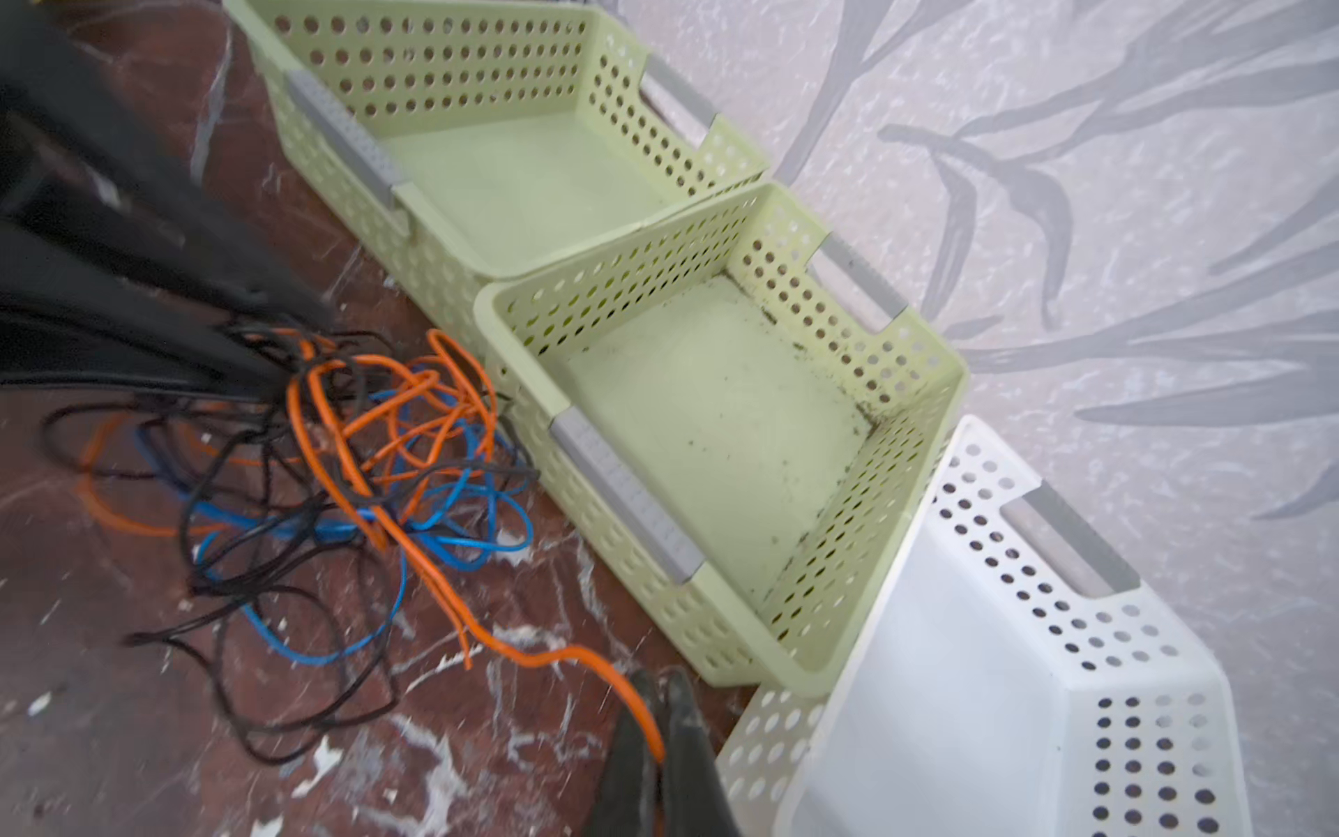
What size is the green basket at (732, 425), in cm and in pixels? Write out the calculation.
Actual size ≈ 21.1 cm
Edges: (601, 245), (883, 579)
Size in pixels = √((883 − 601)² + (579 − 245)²) = 437 px
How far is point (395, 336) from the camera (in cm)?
27.1
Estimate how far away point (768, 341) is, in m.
0.407
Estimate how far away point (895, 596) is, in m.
0.319
